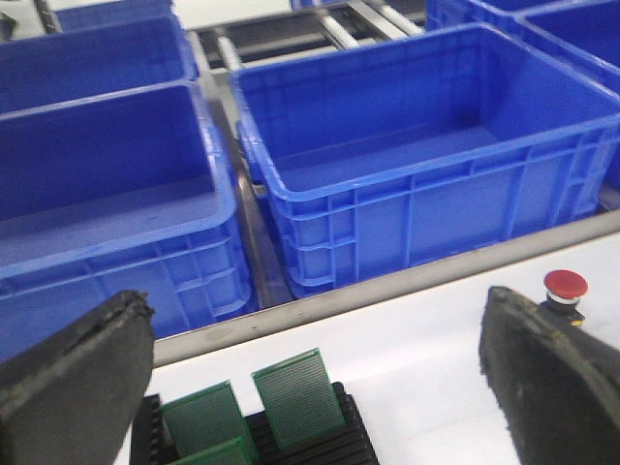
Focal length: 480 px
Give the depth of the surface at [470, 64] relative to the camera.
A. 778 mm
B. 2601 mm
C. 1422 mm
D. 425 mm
A.

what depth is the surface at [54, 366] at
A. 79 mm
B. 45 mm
A.

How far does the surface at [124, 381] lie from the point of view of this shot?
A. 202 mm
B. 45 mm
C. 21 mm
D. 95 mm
D.

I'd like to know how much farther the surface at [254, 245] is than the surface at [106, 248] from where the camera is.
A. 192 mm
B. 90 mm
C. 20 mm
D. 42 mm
A.

